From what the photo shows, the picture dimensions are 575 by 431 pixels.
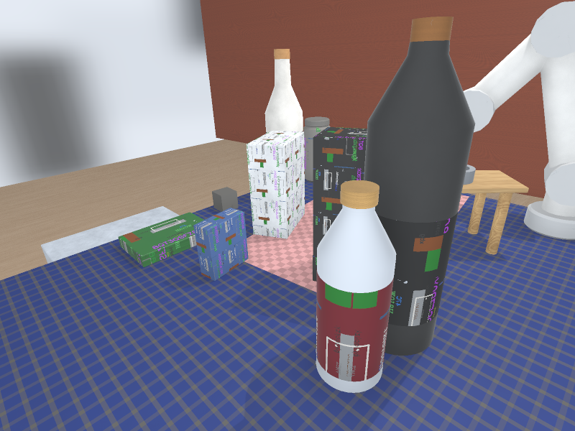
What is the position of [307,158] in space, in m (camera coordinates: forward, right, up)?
(0.832, 0.050, 0.139)

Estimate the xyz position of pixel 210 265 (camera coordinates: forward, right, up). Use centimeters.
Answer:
(47.8, -10.7, -7.0)

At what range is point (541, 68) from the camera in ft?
1.716

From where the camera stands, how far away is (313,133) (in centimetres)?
80.0

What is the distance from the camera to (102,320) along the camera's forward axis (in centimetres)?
42.2

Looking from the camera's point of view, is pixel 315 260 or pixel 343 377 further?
pixel 315 260

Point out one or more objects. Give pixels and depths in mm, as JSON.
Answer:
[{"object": "bottle", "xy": [420, 177], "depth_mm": 277}, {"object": "box", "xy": [221, 243], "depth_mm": 481}]

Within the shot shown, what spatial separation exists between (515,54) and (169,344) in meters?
0.638

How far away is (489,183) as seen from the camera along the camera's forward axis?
50.2 centimetres

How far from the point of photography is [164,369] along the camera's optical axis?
1.154 feet

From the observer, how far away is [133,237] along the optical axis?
57.4cm

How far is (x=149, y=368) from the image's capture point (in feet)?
1.161

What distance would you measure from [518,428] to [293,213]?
41.6 centimetres

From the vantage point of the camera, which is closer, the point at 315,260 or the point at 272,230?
the point at 315,260

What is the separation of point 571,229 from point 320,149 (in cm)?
45.7

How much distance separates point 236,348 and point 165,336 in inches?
3.43

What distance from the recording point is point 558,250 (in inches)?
21.12

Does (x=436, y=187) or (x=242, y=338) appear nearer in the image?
(x=436, y=187)
